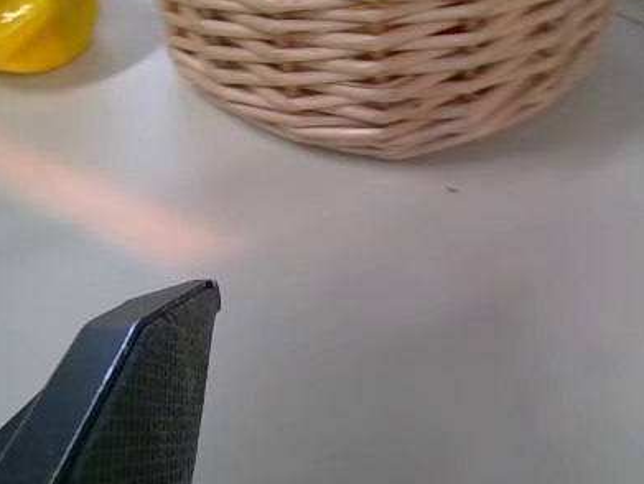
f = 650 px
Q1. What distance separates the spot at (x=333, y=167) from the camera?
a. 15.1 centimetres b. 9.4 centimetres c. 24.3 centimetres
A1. c. 24.3 centimetres

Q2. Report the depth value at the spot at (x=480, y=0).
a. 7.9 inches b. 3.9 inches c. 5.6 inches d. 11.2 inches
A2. a. 7.9 inches

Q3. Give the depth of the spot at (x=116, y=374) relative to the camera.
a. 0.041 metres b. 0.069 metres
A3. b. 0.069 metres

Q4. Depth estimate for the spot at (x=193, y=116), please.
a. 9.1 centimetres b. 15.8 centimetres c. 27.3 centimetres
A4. c. 27.3 centimetres

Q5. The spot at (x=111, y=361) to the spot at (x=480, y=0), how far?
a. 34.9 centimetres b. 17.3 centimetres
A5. b. 17.3 centimetres

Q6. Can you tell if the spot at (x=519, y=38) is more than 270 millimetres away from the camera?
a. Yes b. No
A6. b. No

